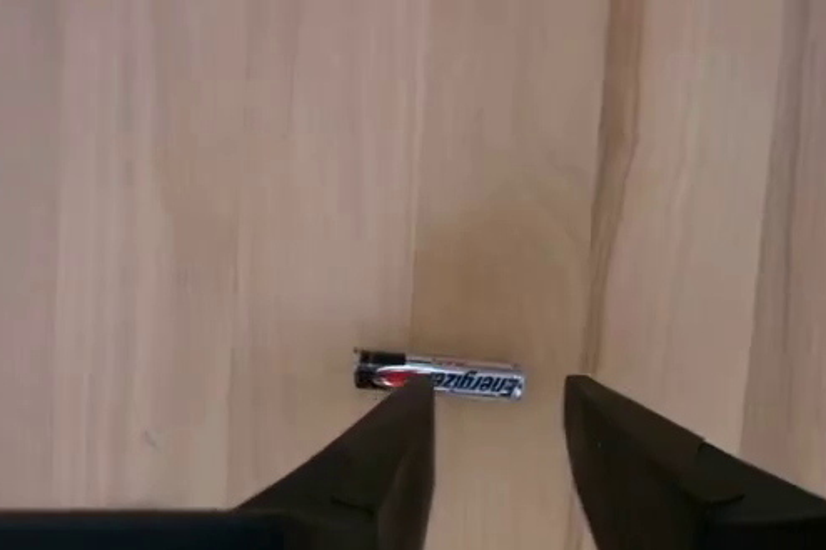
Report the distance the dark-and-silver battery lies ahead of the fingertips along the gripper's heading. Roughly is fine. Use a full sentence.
The remaining forward travel before the fingers are even with the dark-and-silver battery is 1 inch.
